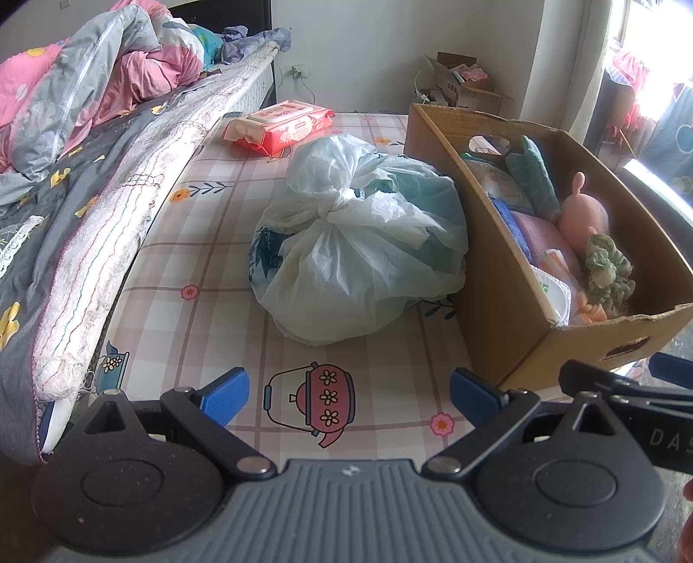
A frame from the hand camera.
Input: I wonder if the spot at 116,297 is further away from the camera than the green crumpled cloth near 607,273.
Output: Yes
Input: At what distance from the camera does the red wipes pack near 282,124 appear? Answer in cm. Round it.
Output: 50 centimetres
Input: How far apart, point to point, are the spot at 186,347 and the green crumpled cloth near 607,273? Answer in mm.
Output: 432 millimetres
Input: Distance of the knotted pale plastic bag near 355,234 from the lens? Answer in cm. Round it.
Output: 26 centimetres
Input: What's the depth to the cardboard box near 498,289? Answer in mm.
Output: 231 millimetres
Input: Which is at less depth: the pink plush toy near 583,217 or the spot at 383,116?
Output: The pink plush toy near 583,217
